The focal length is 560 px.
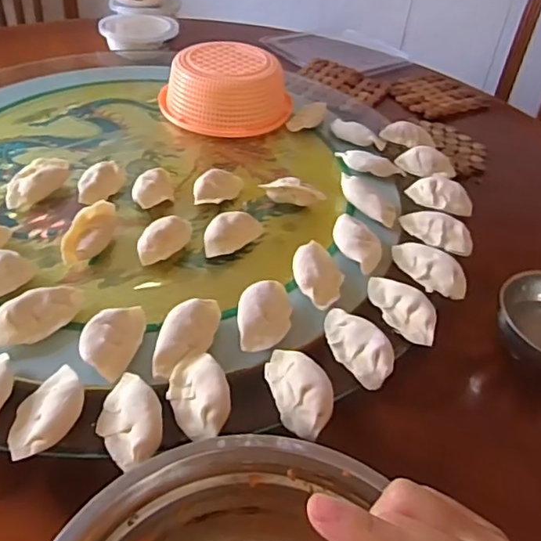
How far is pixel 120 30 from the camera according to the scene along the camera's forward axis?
38.36 inches

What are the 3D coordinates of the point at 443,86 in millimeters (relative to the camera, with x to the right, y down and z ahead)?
(285, -309, 943)

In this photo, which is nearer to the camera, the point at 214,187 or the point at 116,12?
the point at 214,187

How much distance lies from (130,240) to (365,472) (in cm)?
29.7

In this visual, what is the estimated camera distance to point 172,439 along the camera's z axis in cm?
37.8

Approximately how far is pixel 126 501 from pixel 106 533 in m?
0.019

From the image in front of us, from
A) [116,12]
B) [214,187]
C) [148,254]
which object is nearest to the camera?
[148,254]

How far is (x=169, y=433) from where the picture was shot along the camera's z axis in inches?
14.96

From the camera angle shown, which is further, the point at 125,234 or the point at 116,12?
the point at 116,12

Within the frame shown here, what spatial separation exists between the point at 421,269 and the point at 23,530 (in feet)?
1.233

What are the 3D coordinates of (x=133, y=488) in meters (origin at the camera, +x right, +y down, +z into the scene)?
(-0.081, 0.127, 0.331)

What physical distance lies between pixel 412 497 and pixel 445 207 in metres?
0.422

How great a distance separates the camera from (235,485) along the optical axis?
361 millimetres

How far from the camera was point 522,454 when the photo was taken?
0.470 m

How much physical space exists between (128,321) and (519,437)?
33.0cm

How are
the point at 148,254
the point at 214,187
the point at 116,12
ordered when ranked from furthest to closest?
the point at 116,12
the point at 214,187
the point at 148,254

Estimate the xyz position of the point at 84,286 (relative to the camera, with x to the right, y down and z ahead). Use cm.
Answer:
(-16.0, 1.2, 46.9)

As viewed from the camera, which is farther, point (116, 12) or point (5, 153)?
point (116, 12)

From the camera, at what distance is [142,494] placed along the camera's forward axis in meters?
0.334

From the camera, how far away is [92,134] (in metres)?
0.656

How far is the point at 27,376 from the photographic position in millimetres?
400

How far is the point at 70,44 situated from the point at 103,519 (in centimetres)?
85.7

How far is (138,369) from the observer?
0.410 metres
